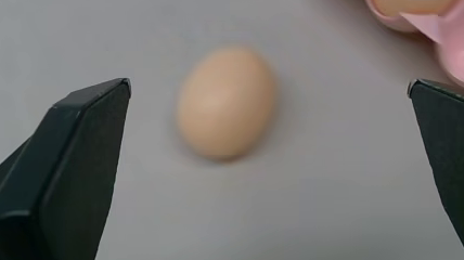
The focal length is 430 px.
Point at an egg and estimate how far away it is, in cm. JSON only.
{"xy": [228, 95], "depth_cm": 15.8}
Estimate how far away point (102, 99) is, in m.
0.081
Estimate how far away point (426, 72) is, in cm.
20.1
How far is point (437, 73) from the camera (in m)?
0.201
